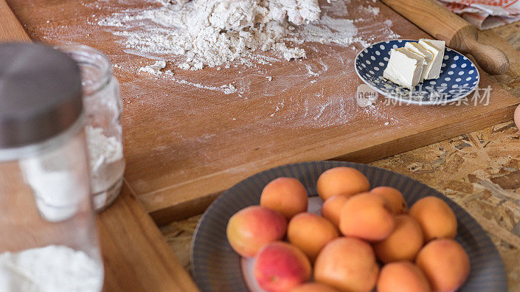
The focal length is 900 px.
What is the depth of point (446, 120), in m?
1.00
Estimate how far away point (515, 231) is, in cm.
86.4
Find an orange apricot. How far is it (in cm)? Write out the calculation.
Position in the image: (341, 182)
Edges: (317, 184), (367, 180)
Apparent size = √((367 - 317)² + (184 - 180)²) = 50 px
Actual size ≈ 4.6 cm
Distance from the camera = focal length · actual size / apparent size = 900 · 4.6 / 50 = 82.8 cm
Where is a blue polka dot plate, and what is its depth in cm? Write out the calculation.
Position in the image: (426, 90)
Edges: (354, 66), (476, 85)
Apparent size = √((476 - 354)² + (85 - 66)²) = 123 px
Actual size ≈ 14.6 cm
Distance from the camera = focal length · actual size / apparent size = 900 · 14.6 / 123 = 106.8 cm
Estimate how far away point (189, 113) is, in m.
1.01
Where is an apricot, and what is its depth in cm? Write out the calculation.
Position in the image: (254, 229)
Edges: (227, 240), (284, 217)
Apparent size = √((284 - 227)² + (240 - 217)²) = 61 px
Actual size ≈ 5.3 cm
Distance from the camera = focal length · actual size / apparent size = 900 · 5.3 / 61 = 78.2 cm
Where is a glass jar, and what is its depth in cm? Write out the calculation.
Position in the image: (101, 122)
Edges: (89, 46), (111, 203)
Apparent size = √((111 - 89)² + (203 - 46)²) = 159 px
Actual size ≈ 14.6 cm
Distance from the camera = focal length · actual size / apparent size = 900 · 14.6 / 159 = 82.6 cm
